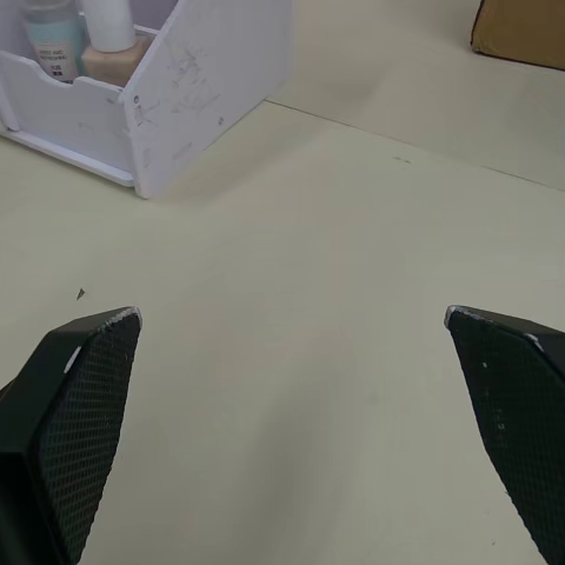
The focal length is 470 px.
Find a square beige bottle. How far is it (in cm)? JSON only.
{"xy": [114, 53], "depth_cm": 25.1}
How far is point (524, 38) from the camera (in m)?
0.400
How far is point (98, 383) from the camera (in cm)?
7.6
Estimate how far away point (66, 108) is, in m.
0.273
